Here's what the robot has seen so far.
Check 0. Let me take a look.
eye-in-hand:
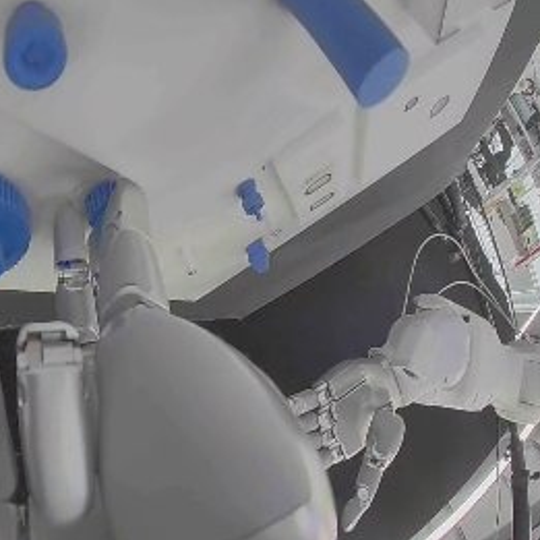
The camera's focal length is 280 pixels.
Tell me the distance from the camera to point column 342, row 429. 12.7 inches.
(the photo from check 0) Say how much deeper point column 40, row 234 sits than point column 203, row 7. 1.5 inches.
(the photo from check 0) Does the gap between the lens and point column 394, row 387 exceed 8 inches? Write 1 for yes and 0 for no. 1
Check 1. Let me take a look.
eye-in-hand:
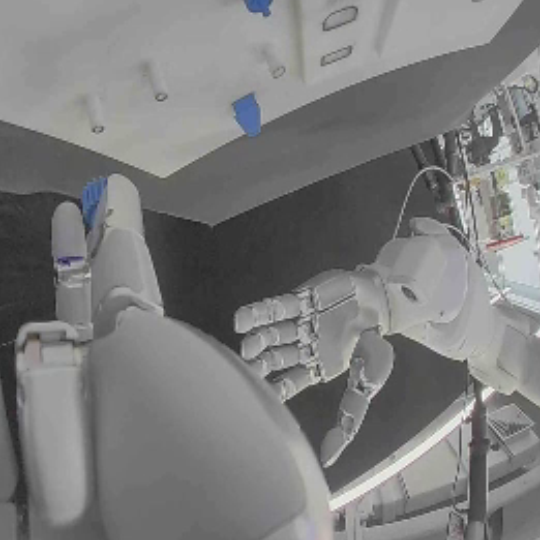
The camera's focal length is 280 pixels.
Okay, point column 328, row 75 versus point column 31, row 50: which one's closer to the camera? Point column 31, row 50.
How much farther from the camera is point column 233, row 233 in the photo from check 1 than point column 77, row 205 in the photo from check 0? 33.7 inches.
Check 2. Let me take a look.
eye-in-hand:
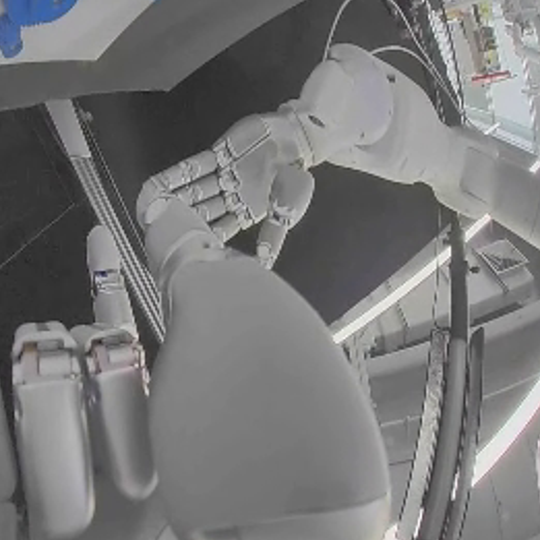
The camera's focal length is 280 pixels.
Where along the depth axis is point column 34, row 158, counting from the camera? 20.7 inches.
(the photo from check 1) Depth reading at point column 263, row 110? 10.2 inches.
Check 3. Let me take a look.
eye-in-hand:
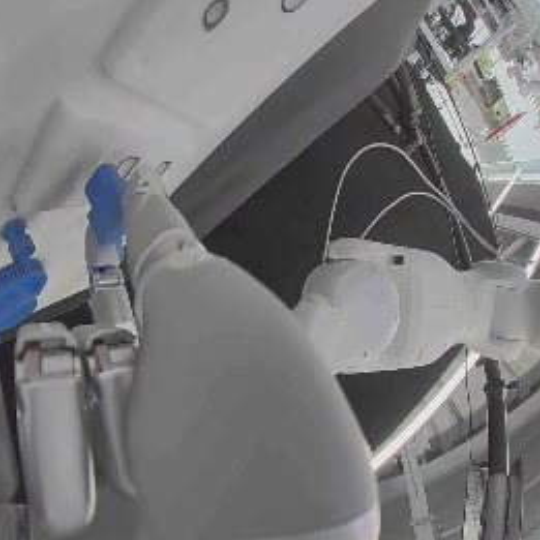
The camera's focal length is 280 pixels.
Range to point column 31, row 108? 2.6 inches.
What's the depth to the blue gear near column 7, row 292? 4.6 inches.
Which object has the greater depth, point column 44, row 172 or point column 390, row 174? Point column 390, row 174.
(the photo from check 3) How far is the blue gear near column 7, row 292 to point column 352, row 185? 38.5 inches.
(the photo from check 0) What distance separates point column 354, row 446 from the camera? 12.6 inches.
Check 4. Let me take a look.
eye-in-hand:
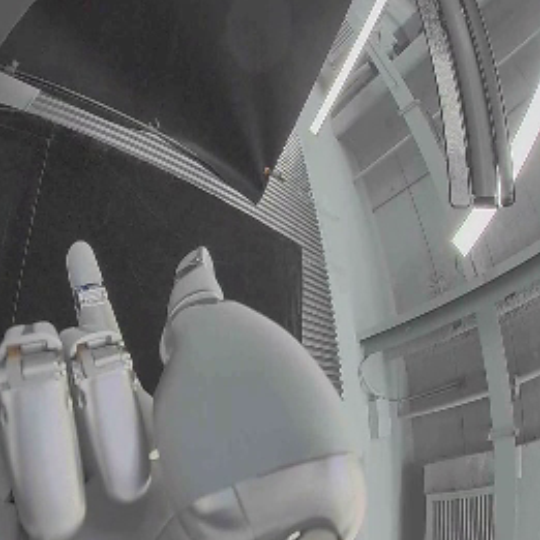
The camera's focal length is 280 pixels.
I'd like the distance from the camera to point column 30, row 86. 25.1 inches.
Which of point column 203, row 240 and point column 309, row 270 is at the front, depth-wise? Point column 203, row 240.
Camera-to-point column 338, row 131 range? 113.0 inches.
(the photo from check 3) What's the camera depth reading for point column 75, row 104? 3.2 inches.
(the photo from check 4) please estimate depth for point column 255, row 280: 44.7 inches.
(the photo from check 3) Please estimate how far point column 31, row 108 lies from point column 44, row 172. 1.2 inches.
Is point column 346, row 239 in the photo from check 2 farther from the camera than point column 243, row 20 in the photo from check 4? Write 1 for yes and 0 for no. 1
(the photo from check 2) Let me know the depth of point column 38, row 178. 21.1 inches.
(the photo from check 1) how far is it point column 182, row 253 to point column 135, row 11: 34.1 inches.
